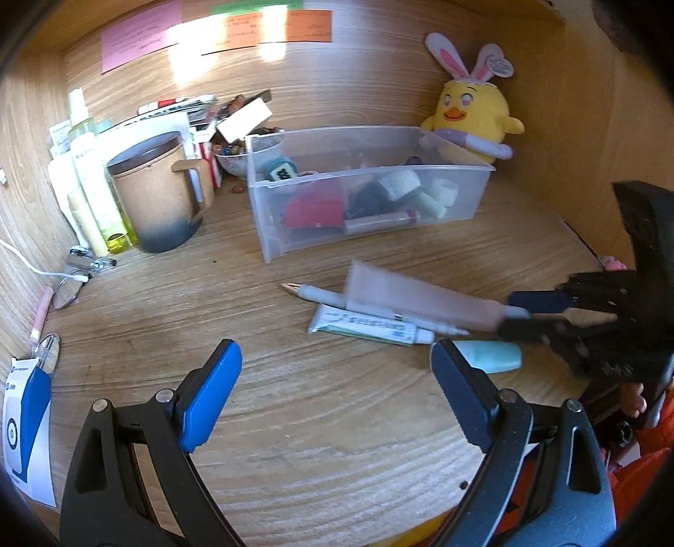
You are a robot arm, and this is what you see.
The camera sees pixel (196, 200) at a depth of 24.2 cm.
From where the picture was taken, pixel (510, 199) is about 34.0 cm away.
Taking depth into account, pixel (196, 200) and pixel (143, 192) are 6.5 cm apart.
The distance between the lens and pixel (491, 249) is 24.8 cm.
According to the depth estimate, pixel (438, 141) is 30.9 cm from the camera.
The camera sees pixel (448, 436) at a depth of 12.2 cm.
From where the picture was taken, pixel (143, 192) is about 18.4 cm away.
